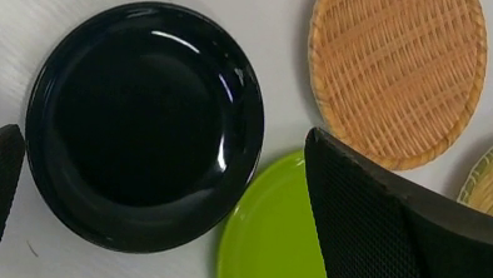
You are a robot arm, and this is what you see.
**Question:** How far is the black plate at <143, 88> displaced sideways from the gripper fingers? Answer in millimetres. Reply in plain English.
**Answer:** I'd say 17 millimeters left.

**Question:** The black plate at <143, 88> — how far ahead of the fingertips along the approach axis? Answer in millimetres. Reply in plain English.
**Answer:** Something like 104 millimeters.

